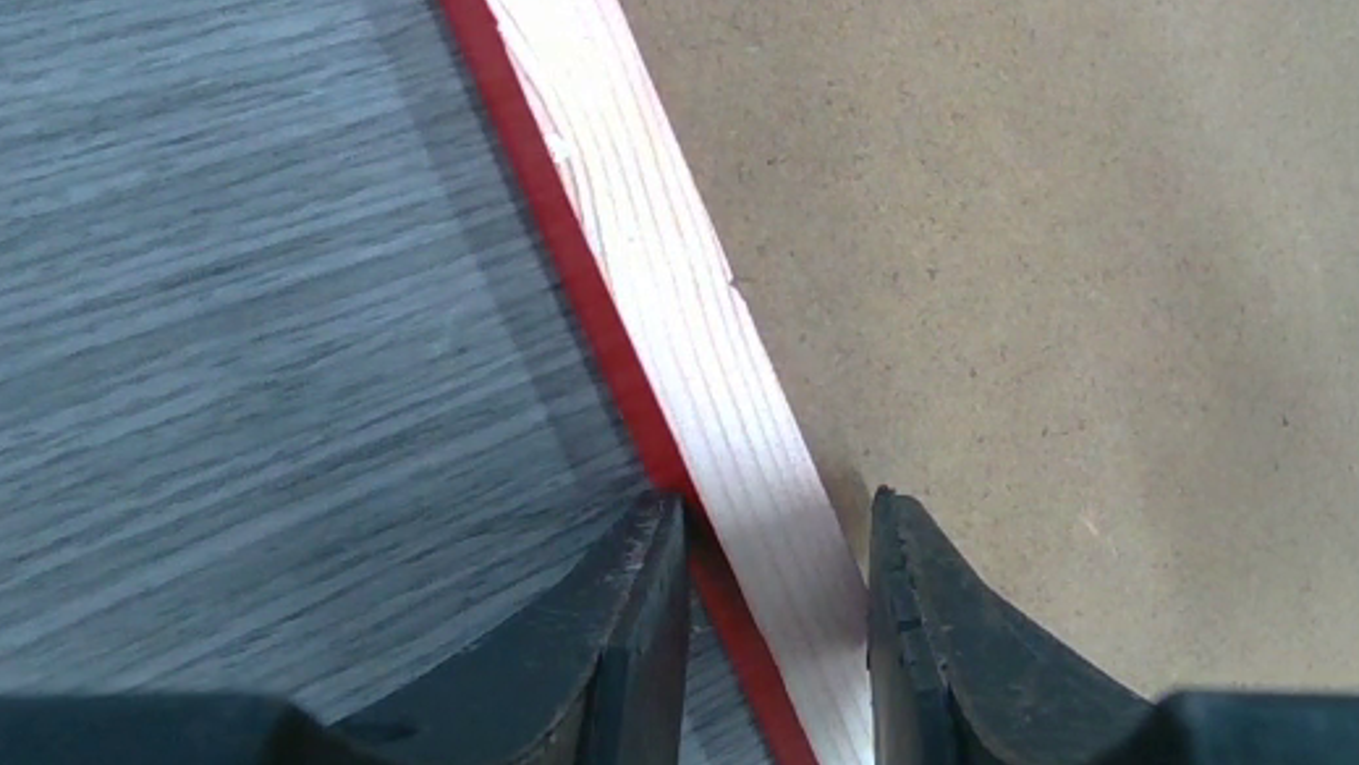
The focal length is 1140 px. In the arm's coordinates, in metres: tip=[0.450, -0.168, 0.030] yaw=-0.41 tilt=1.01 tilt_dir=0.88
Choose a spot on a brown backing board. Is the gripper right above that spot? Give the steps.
Brown backing board: at (1279, 103)
Going straight down, the gripper lands at: (771, 520)
Error right in the picture ≈ 0.090 m
Error up in the picture ≈ 0.067 m
Picture right, in the arm's axes = (cos(yaw), sin(yaw)) = (cos(-0.41), sin(-0.41)) = (0.917, -0.399)
Picture up, in the arm's axes = (-sin(yaw), cos(yaw)) = (0.399, 0.917)
Move = error right × picture right + error up × picture up = 0.090 × (0.917, -0.399) + 0.067 × (0.399, 0.917) = (0.109, 0.026) m
Goal = tip + move = (0.450, -0.168) + (0.109, 0.026) = (0.559, -0.142) m
Length of the move = √(0.109² + 0.026²) = 0.112 m
Lined up (within 0.02 m)? 0.112 ≥ 0.02, so no
